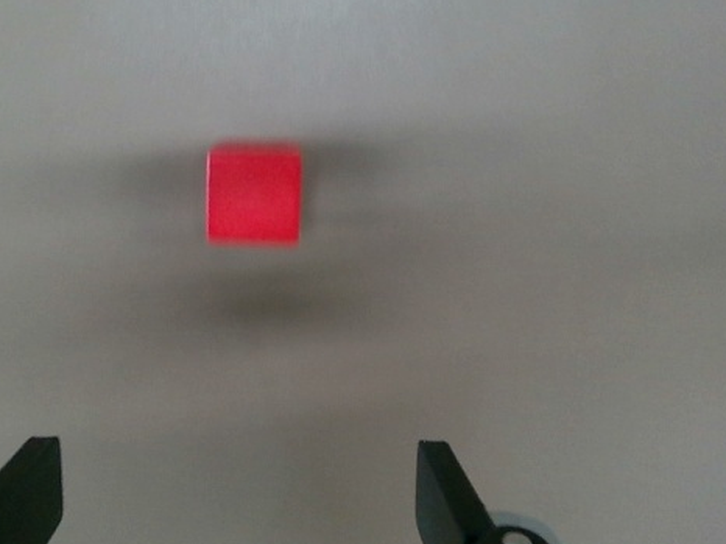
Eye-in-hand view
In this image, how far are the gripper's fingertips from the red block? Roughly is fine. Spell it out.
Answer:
one hundred sixty-seven millimetres
